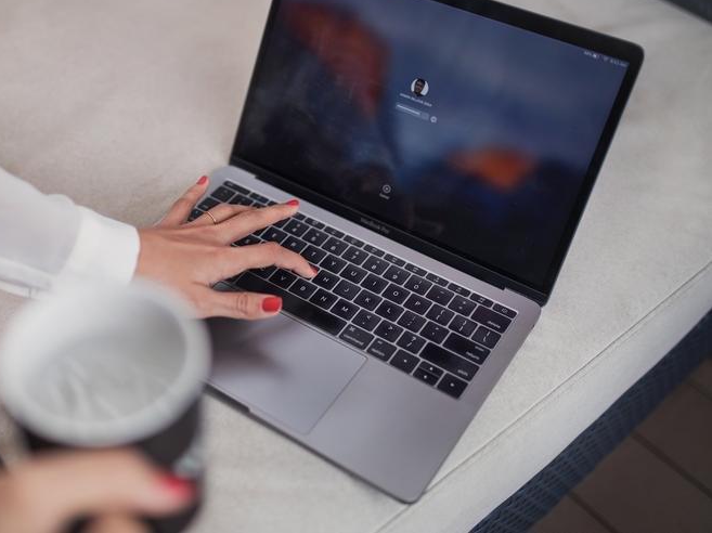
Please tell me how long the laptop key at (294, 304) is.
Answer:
About 85 mm.
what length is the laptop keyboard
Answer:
About 241 mm.
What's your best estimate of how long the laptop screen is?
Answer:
About 266 mm.
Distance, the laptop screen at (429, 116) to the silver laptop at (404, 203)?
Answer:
About 71 mm.
